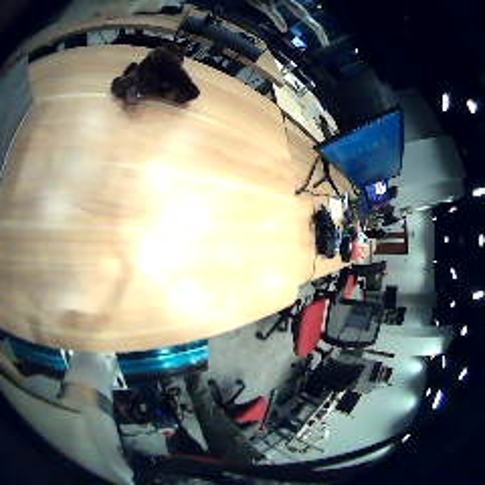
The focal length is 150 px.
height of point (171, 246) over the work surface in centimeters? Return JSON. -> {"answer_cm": 0.0}
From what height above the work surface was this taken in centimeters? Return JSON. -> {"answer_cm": 26.4}
